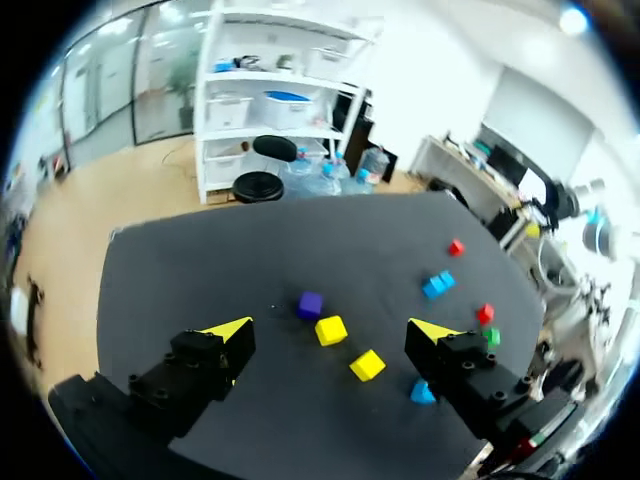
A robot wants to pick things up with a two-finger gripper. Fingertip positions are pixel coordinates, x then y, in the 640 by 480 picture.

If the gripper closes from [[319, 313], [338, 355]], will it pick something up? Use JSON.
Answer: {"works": false, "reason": "blocked"}

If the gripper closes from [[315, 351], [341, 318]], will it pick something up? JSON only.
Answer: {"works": true}

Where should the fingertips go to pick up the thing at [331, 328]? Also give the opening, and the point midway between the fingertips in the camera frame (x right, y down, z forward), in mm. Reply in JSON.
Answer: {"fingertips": [[308, 343], [345, 321]], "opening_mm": 67, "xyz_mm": [-2, 123, 278]}

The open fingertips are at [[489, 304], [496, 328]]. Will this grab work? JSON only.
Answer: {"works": false, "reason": "misses"}

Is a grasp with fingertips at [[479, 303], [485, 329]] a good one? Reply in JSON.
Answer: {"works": true}

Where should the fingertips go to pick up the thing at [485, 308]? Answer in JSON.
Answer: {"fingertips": [[477, 305], [488, 327]]}

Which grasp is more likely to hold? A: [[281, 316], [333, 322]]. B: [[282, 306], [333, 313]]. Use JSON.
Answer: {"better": "B", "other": "blocked"}

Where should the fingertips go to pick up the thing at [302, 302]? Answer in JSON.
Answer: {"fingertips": [[291, 304], [325, 313]]}

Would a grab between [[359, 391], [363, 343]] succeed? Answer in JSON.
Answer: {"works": true}

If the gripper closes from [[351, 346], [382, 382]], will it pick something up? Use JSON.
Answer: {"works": true}

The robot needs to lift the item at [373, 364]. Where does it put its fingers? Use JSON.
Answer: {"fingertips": [[350, 353], [377, 381]]}

